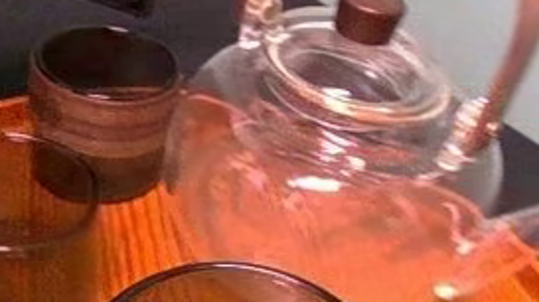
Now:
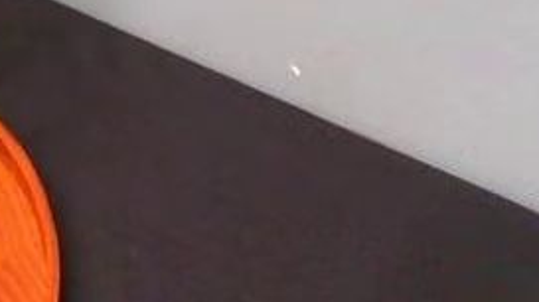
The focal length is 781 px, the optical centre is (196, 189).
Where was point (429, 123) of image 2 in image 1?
out of view
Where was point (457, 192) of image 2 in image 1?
out of view
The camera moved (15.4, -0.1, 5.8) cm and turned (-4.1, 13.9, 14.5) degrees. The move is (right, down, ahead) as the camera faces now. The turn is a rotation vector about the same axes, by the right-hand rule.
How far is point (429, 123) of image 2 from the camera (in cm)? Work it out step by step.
In image 1: out of view, so can't triangulate
Depth ≈ 37.5 cm
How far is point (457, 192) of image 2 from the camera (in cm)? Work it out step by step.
In image 1: out of view, so can't triangulate
Depth ≈ 36.4 cm
